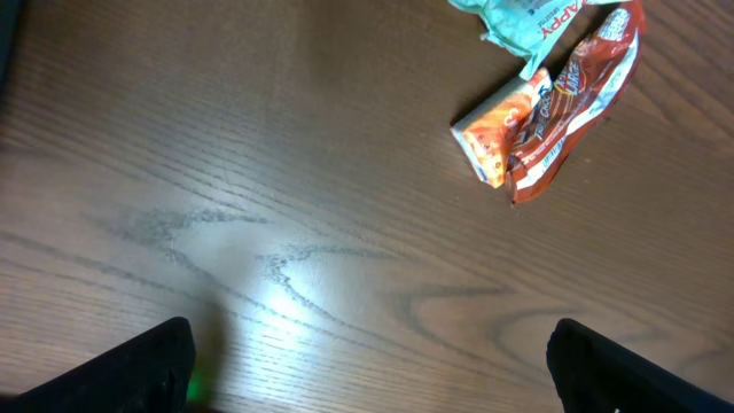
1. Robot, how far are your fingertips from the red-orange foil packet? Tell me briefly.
Roughly 24.9cm.
